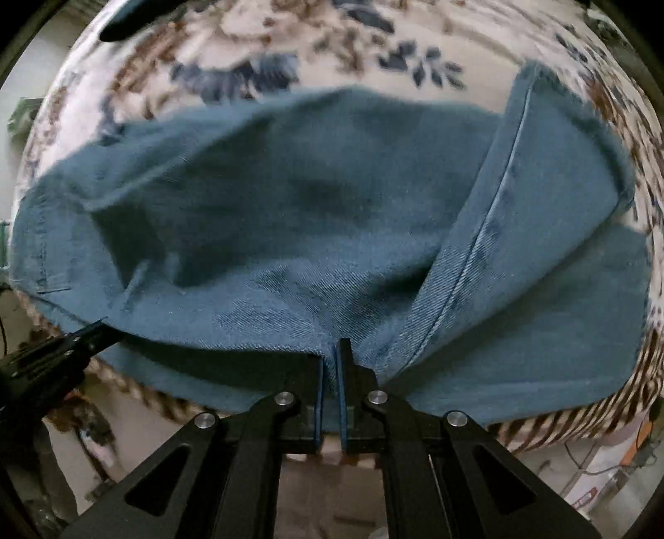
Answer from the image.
### I'd like the distance from the camera to point column 257, row 171.
10.0 cm.

### Give me the range from the camera to point column 381, row 289.
9.7 cm.

### how far point column 384, row 420 from point column 129, row 266
14.3 cm.

### Which is nearest the camera out of point column 411, row 144 and point column 384, row 420?
Point column 384, row 420.

### Next, the distance between point column 482, row 376 and point column 383, row 195.
9.5 cm.

### Is point column 129, row 266 in excess of 5 cm from the lens? Write 1 for yes and 0 for no.
1

### What's the camera's distance to point column 383, row 195?
10.0 cm.

### In this picture, how far from the camera is point column 482, row 376?
9.7 cm.

